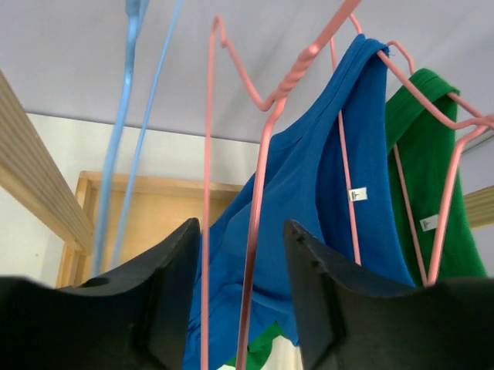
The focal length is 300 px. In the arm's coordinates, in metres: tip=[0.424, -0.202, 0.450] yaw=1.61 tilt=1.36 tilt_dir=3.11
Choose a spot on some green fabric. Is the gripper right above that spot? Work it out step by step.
Green fabric: pixel (426, 142)
Spot straight below the gripper: (165, 308)
Offset right in the picture ~ 0.196 m
Offset up in the picture ~ 0.123 m
Picture right, in the arm's axes = (cos(yaw), sin(yaw)) = (cos(1.61), sin(1.61)) = (-0.039, 0.999)
Picture up, in the arm's axes = (-sin(yaw), cos(yaw)) = (-0.999, -0.039)
Move = offset right * picture right + offset up * picture up = 0.196 * (-0.039, 0.999) + 0.123 * (-0.999, -0.039) = (-0.131, 0.191) m
Target = tip + move = (0.424, -0.202) + (-0.131, 0.191) = (0.293, -0.011) m
Length of the move = sqrt((-0.131)**2 + 0.191**2) = 0.232 m
Lined up (within 0.02 m)? 0.232 >= 0.02, so no
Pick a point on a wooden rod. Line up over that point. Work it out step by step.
Wooden rod: pixel (32, 176)
Spot straight below the gripper: (165, 308)
Offset right in the picture ~ -0.138 m
Offset up in the picture ~ 0.061 m
Picture right, in the arm's axes = (cos(yaw), sin(yaw)) = (cos(1.61), sin(1.61)) = (-0.039, 0.999)
Picture up, in the arm's axes = (-sin(yaw), cos(yaw)) = (-0.999, -0.039)
Move = offset right * picture right + offset up * picture up = -0.138 * (-0.039, 0.999) + 0.061 * (-0.999, -0.039) = (-0.056, -0.140) m
Target = tip + move = (0.424, -0.202) + (-0.056, -0.140) = (0.368, -0.342) m
Length of the move = sqrt((-0.056)**2 + (-0.140)**2) = 0.151 m
Lined up to begin with (within 0.02 m)? 0.151 >= 0.02, so no
